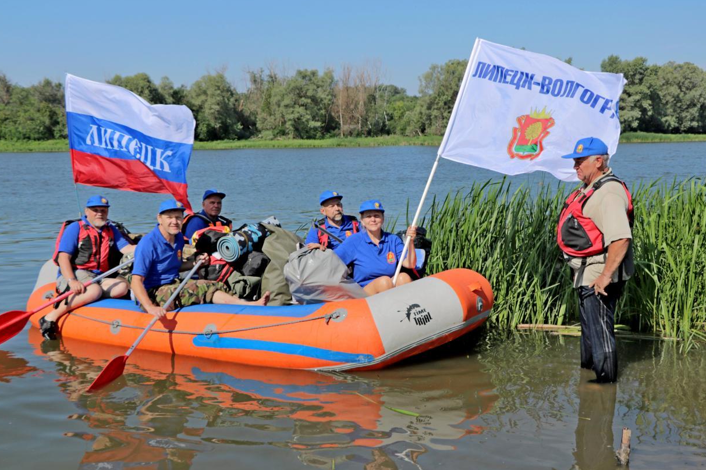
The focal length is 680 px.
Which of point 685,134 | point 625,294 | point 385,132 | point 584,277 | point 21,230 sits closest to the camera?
point 584,277

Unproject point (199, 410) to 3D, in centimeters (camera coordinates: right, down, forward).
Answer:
(-107, 122, 477)

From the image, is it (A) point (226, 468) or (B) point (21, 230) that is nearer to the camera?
(A) point (226, 468)

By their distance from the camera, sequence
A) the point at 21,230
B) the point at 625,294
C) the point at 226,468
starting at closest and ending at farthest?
the point at 226,468, the point at 625,294, the point at 21,230

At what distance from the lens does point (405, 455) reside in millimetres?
3992

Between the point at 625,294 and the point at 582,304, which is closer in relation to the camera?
the point at 582,304

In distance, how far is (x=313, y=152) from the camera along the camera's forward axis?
42641 millimetres

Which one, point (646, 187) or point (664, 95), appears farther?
point (664, 95)

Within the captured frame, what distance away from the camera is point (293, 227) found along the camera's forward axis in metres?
13.7

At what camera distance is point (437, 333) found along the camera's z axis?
17.7 ft

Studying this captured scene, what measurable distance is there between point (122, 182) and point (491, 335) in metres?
3.96

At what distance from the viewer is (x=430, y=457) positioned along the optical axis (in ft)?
13.0

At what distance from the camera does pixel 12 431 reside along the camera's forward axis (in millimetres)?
4500

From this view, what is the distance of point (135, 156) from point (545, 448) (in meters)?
4.86

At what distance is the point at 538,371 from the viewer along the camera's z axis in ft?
17.8

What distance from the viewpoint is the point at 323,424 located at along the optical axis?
175 inches

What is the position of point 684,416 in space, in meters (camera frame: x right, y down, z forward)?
(2.15, 1.18, 4.41)

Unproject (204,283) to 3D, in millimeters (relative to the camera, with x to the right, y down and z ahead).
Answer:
(-1371, 449, 6316)

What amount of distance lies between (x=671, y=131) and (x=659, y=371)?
50042 millimetres

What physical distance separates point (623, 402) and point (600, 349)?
1.25ft

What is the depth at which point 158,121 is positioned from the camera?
7004mm

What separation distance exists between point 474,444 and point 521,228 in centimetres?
318

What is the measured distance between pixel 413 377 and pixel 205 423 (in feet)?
5.52
